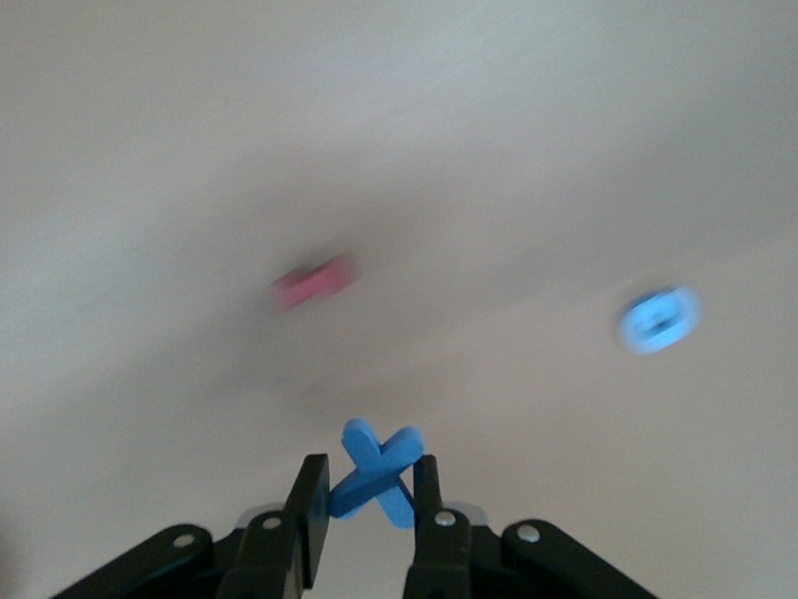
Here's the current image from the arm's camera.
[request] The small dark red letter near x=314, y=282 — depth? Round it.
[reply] 25 cm
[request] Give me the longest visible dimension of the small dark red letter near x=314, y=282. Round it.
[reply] 4 cm
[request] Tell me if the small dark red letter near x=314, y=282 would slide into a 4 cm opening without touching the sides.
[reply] yes
